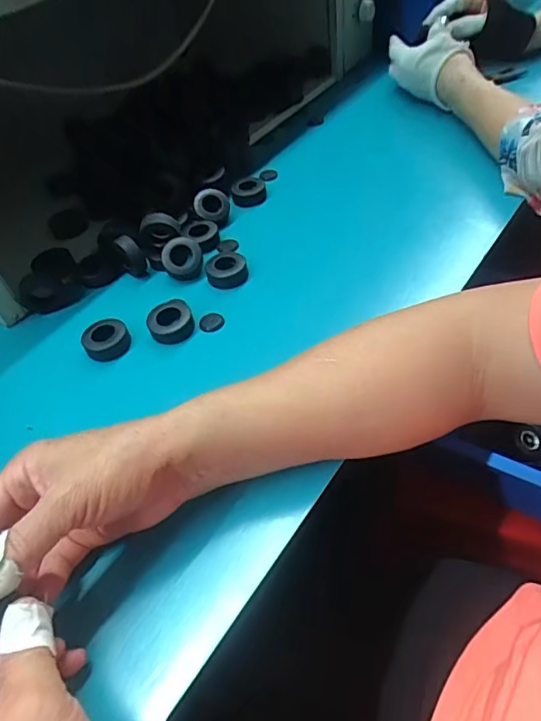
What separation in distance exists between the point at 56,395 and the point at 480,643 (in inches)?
15.27

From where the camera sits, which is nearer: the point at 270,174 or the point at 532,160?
the point at 532,160

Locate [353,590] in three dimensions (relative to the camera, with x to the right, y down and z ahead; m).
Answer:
(0.082, 0.227, 0.505)

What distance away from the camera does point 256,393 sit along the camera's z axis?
0.298 meters

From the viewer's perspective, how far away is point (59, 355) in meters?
0.438

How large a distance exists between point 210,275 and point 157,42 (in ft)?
1.764

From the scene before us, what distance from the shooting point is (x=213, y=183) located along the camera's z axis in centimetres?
57.9

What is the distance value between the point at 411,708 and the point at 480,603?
9.5 cm

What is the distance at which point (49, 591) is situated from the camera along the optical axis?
0.275 metres

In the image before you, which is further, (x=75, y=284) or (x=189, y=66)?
(x=189, y=66)

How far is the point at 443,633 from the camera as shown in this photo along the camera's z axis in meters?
0.403

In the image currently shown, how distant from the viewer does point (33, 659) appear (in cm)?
22.5

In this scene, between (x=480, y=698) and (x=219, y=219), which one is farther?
(x=219, y=219)

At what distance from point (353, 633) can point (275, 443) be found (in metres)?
0.303

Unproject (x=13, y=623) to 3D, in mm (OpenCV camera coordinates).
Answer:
(-119, 122, 237)

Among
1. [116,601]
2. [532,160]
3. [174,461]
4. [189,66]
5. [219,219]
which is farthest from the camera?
[189,66]

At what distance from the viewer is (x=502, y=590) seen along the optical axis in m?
0.414

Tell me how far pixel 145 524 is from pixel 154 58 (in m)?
0.797

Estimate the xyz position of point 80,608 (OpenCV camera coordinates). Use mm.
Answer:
(-112, 147, 302)

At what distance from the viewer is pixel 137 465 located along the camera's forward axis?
268 mm

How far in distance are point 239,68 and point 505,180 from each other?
0.629m

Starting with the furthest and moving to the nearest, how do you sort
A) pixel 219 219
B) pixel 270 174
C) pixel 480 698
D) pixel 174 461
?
pixel 270 174 → pixel 219 219 → pixel 480 698 → pixel 174 461

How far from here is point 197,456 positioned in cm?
28.1
